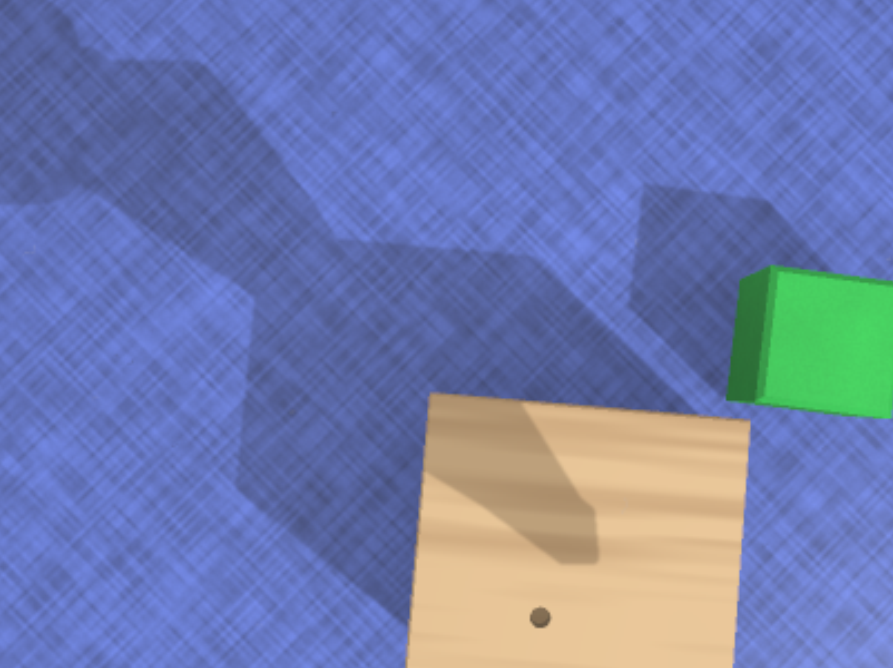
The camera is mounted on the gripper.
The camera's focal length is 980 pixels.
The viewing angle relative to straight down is 5°.
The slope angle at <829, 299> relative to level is 0°.
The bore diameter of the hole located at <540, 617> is 4 millimeters.
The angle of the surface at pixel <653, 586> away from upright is 90°.
